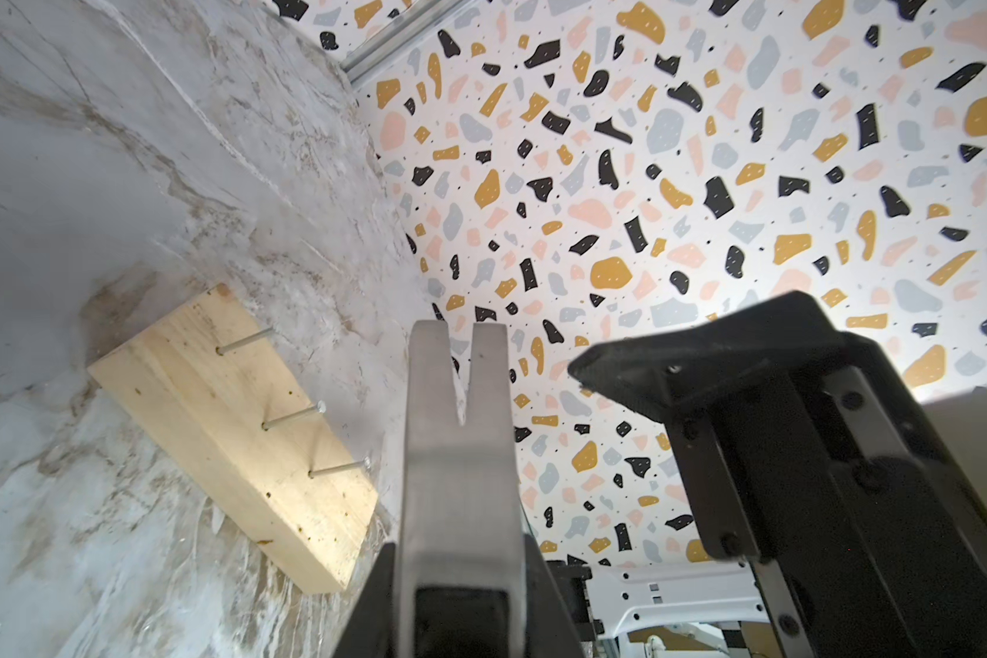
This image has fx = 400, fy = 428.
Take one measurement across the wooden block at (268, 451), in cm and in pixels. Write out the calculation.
Actual size ≈ 19.7 cm
Edge pixels: (153, 324), (358, 551)
Size in the image = √((358 − 153)² + (551 − 324)²) = 306 px
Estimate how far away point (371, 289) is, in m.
0.509
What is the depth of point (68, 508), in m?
0.186
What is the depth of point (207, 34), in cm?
36.8
